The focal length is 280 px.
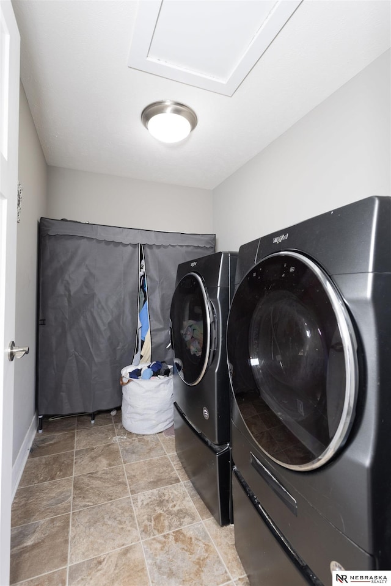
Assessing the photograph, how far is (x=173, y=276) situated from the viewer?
265 cm

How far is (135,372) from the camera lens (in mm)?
2361

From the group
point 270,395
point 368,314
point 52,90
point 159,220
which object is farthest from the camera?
point 159,220

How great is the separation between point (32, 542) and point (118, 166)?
2.72 m

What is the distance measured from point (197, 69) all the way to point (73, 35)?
0.61 meters

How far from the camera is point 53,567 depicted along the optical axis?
1197mm

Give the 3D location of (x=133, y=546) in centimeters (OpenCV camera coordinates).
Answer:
(-29, 119, 130)

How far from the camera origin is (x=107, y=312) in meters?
2.46

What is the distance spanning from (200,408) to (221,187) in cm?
234

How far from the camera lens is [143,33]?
126 cm

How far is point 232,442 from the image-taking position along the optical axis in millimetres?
1241

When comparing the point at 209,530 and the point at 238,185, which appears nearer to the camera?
the point at 209,530

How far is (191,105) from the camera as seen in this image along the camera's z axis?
1.78 meters

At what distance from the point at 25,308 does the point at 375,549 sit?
6.85ft

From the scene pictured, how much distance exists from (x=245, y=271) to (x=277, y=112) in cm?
135

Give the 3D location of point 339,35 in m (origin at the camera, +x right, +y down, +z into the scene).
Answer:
(0.67, -1.20, 1.29)

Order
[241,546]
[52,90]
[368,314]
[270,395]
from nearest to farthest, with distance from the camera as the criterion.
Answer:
[368,314]
[270,395]
[241,546]
[52,90]

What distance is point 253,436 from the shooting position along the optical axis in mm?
1015

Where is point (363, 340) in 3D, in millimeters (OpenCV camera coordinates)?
(386, 109, 637)

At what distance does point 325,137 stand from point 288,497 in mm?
1862

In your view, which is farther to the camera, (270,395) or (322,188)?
(322,188)

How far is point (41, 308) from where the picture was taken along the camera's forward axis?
227cm

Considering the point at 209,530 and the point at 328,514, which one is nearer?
the point at 328,514
